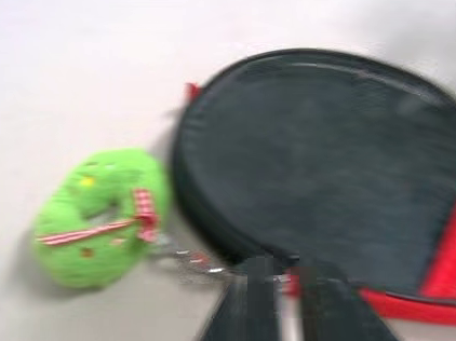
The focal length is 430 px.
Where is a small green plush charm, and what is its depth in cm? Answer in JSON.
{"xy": [82, 254], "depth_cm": 17.0}
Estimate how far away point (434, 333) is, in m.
0.185
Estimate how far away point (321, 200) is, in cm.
21.2
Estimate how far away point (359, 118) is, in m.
0.249
